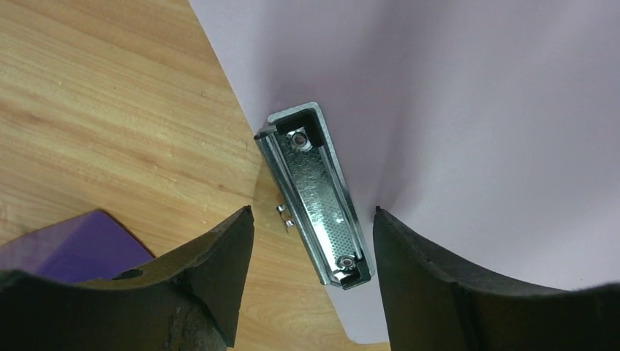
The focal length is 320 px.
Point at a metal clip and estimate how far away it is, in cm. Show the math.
Pixel: (314, 194)
Edge pixels: (288, 209), (347, 189)
Apparent size = sqrt((347 - 288)^2 + (209 - 189)^2) = 62 px
Physical size: about 2.8 cm
Depth = focal length * physical size / apparent size = 320 * 2.8 / 62 = 14.5 cm
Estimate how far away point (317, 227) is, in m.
0.149
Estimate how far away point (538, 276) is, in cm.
16.0
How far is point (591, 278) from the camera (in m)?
0.157
